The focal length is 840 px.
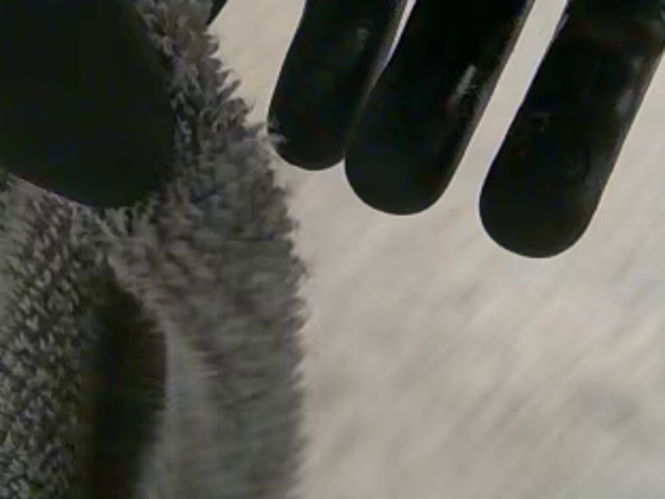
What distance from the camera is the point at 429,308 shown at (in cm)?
58.4

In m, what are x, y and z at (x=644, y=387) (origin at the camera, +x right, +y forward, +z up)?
(0.202, 0.561, -0.089)

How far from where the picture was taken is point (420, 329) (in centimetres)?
57.7

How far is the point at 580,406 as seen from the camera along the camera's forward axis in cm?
55.6

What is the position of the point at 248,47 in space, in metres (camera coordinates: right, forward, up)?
(-0.069, 0.676, 0.163)

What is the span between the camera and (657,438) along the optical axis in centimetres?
54.8

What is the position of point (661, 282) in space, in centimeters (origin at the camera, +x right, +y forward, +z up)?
(22.4, 59.0, -2.2)

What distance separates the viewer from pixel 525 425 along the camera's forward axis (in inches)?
21.70

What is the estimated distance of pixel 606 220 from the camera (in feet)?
2.00

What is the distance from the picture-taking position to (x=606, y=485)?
0.54 meters

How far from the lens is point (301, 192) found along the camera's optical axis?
62.2 cm

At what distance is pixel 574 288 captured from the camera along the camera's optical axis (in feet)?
1.93
